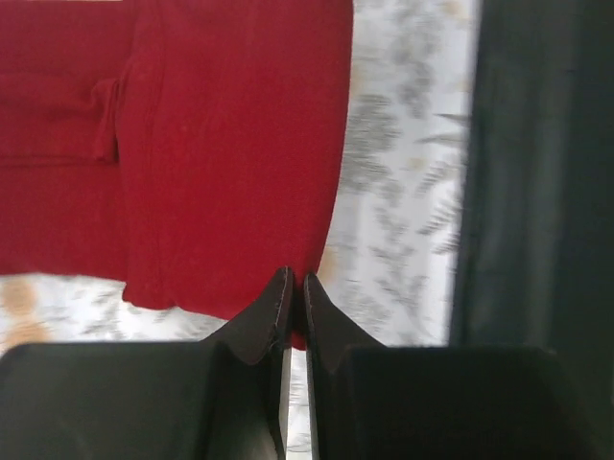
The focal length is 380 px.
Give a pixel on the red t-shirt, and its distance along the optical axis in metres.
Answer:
[221, 145], 0.253 metres

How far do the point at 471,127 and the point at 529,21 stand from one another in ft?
0.319

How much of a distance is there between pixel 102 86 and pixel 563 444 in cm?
33.0

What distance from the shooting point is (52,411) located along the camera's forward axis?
0.030m

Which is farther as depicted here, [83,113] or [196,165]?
[83,113]

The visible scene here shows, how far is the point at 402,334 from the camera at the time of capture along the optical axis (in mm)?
298

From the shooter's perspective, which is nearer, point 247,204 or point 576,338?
point 247,204

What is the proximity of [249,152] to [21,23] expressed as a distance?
221 mm

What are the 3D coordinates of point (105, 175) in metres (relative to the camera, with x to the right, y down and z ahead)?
(-0.149, -0.044, 0.287)

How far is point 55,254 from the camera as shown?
11.47 inches

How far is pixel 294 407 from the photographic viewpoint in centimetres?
29.9

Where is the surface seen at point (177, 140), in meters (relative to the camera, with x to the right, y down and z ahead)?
(-0.086, -0.066, 0.265)

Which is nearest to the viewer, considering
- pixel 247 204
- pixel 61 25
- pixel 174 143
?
pixel 247 204

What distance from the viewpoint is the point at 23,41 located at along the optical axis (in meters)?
0.291

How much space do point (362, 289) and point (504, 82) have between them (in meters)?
0.200

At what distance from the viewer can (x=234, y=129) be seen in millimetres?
251

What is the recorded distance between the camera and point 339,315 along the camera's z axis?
0.315 feet

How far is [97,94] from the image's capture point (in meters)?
0.283
